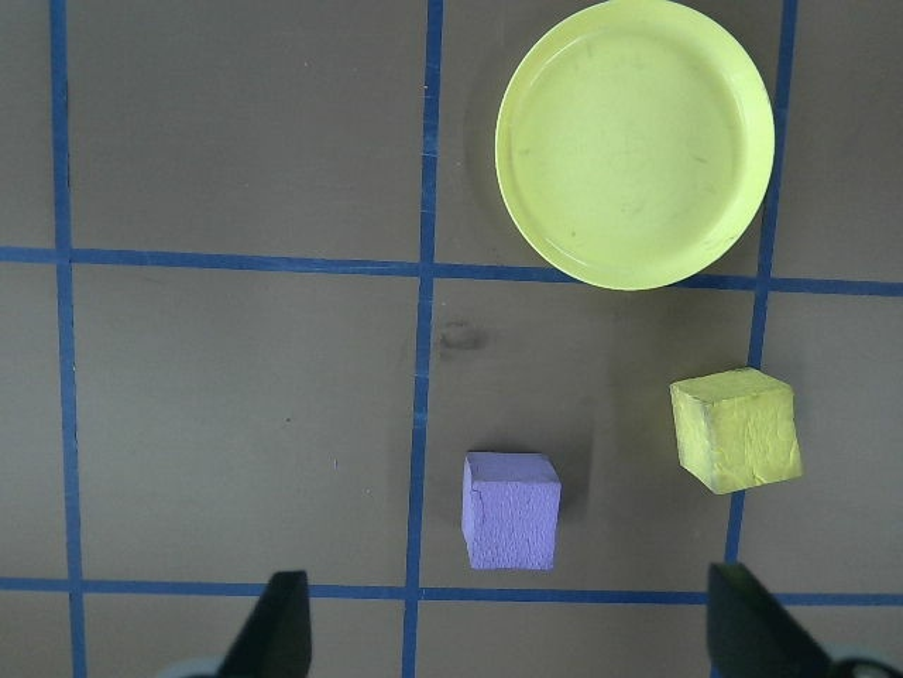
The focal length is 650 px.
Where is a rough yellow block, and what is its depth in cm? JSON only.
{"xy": [735, 427], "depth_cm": 41.1}
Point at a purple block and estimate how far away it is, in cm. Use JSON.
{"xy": [512, 490], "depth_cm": 40.8}
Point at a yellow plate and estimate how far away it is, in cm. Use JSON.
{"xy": [635, 133], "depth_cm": 43.7}
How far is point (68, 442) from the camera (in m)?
0.45
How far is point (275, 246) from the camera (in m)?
0.44
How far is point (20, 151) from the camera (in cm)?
42.2
